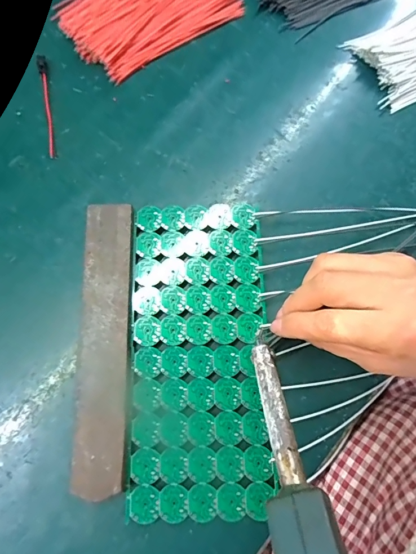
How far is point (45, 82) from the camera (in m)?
0.32
